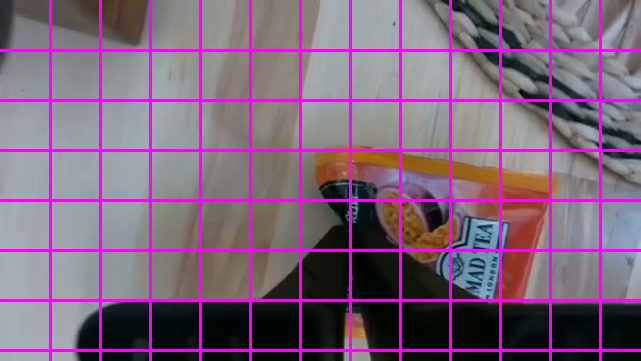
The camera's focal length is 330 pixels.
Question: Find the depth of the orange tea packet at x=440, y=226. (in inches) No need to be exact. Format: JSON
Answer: {"value_in": 4}

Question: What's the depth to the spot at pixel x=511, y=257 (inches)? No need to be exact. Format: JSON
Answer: {"value_in": 4}

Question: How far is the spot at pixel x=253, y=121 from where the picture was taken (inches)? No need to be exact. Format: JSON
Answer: {"value_in": 4}

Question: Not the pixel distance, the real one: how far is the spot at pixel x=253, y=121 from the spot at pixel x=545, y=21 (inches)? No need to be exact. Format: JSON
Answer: {"value_in": 4}

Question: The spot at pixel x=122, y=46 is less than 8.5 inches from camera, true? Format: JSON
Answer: {"value": true}

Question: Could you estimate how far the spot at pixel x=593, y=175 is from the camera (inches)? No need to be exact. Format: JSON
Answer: {"value_in": 4}

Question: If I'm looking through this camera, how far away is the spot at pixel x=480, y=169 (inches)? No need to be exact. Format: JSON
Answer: {"value_in": 4}

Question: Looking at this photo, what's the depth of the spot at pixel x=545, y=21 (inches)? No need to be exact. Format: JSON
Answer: {"value_in": 4}

